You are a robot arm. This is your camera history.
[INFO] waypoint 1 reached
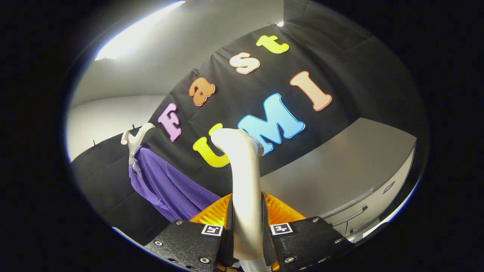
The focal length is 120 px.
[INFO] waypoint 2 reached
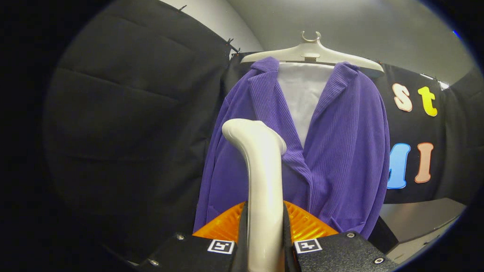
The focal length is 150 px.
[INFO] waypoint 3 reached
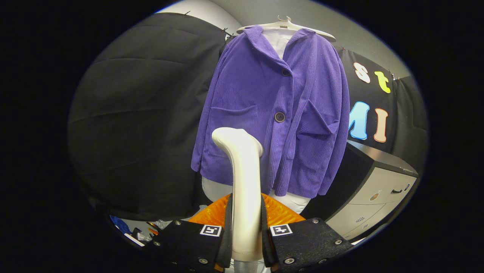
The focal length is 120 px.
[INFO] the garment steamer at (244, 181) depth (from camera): 0.117 meters
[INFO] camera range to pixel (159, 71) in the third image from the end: 1.582 meters
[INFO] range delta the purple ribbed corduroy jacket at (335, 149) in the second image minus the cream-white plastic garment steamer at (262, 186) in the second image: 0.097 meters
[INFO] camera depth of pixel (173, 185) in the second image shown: 0.709 meters
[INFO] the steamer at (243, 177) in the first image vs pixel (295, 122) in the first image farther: Pixel (295, 122) in the first image
